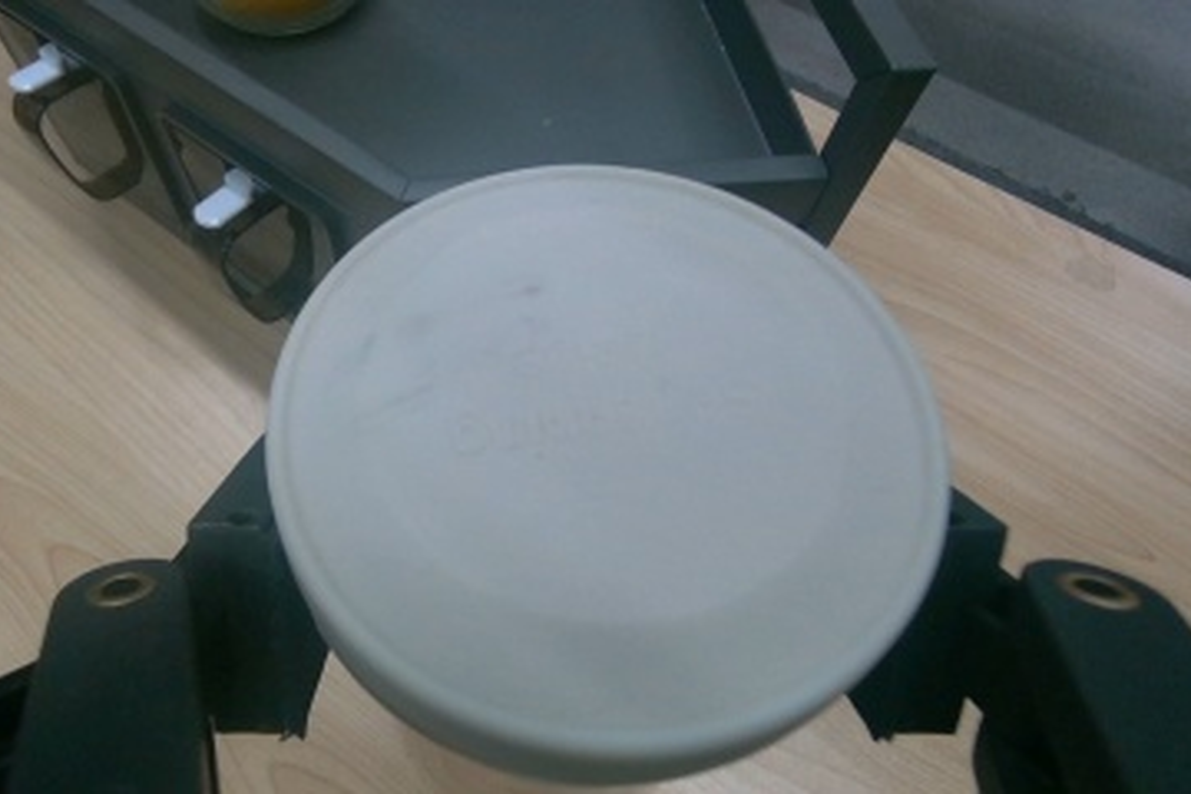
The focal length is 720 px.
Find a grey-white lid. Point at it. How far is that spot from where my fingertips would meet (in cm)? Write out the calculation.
Where the fingertips would meet: pixel (555, 439), depth ~ 11.2 cm
Grey-white lid: pixel (607, 454), depth ~ 7.4 cm
Ahead = object depth - fingertip depth = 7.4 - 11.2 = -3.8 cm
Right of the fingertips ~ 0.2 cm
Down from the fingertips ~ -0.1 cm
Distance = sqrt(ahead**2 + right**2 + down**2) = sqrt((-3.8)**2 + 0.2**2 + (-0.1)**2) = 3.8 cm
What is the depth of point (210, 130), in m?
0.23
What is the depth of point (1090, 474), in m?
0.30
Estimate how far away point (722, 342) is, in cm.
8.0
